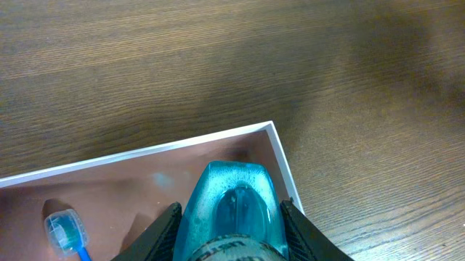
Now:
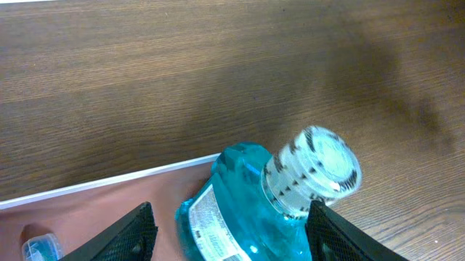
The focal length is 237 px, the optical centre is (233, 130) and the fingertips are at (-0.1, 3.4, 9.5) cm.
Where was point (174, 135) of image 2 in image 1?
[191, 112]
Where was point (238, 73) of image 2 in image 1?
[257, 47]
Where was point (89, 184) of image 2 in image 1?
[108, 158]
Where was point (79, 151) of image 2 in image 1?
[96, 126]
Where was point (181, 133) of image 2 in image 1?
[199, 110]
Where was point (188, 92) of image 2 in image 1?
[205, 67]
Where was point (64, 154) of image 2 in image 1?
[81, 130]
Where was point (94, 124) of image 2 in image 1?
[110, 99]
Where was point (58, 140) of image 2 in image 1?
[75, 115]
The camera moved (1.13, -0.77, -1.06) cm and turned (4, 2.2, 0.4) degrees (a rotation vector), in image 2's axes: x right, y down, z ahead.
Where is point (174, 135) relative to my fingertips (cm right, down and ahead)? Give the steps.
Match in image 1: (191, 112)
Lens distortion: small
With the camera's turn undone = (191, 112) rotated by (-4, -2.2, -0.4) degrees = (182, 129)
Disparity in x = 182 - 174 = 8 px, too small to triangulate
Depth by eye ≈ 26.8 cm
Right of the camera = (x - centre x) × depth / focal length = (174 - 233) × 26.8 / 237 = -6.7 cm
Down from the camera = (y - centre y) × depth / focal length = (135 - 130) × 26.8 / 237 = 0.6 cm
From the fingertips = (right, down, depth) - fingertips = (-6.7, 0.6, 26.8) - (-0.1, 3.4, 9.5) = (-6.6, -2.8, 17.3) cm
Between the fingers? no
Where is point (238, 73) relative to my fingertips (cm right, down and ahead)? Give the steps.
Match in image 1: (257, 47)
Lens distortion: small
With the camera's turn undone = (257, 47) rotated by (-4, -2.2, -0.4) degrees = (247, 65)
Disparity in x = 247 - 238 = 9 px, too small to triangulate
Depth by eye ≈ 31.9 cm
Right of the camera = (x - centre x) × depth / focal length = (238 - 233) × 31.9 / 237 = 0.7 cm
Down from the camera = (y - centre y) × depth / focal length = (73 - 130) × 31.9 / 237 = -7.7 cm
From the fingertips = (right, down, depth) - fingertips = (0.7, -7.7, 31.9) - (-0.1, 3.4, 9.5) = (0.8, -11.1, 22.4) cm
Between the fingers? no
